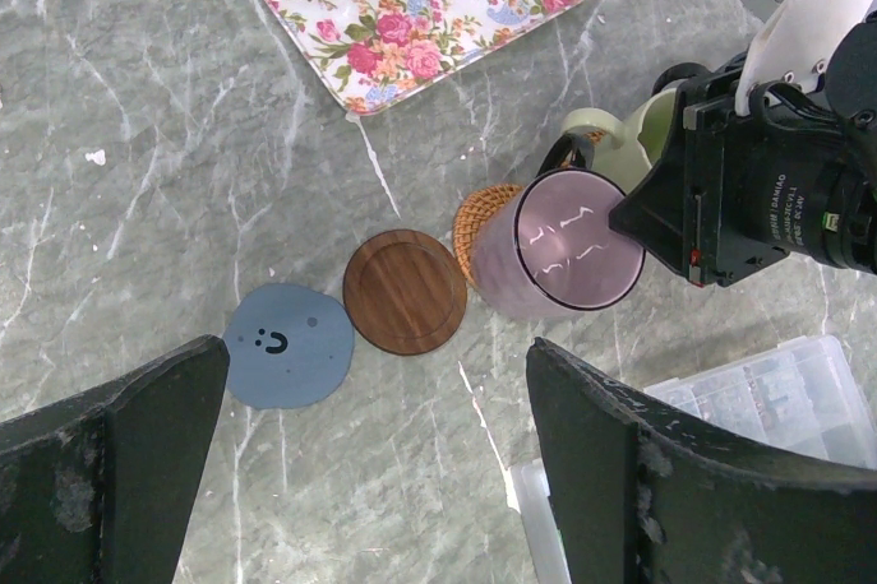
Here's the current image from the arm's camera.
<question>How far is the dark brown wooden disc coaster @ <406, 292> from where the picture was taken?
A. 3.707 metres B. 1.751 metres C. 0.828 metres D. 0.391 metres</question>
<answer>D</answer>
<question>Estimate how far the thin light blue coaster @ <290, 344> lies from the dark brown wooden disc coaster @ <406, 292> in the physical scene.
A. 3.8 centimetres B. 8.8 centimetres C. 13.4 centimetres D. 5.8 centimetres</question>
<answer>B</answer>
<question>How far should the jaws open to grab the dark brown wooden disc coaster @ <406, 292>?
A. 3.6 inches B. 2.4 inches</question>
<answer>A</answer>
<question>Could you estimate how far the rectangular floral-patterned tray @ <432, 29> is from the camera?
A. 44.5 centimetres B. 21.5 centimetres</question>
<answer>A</answer>
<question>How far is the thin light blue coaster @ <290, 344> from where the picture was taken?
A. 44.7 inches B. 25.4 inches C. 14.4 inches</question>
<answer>C</answer>
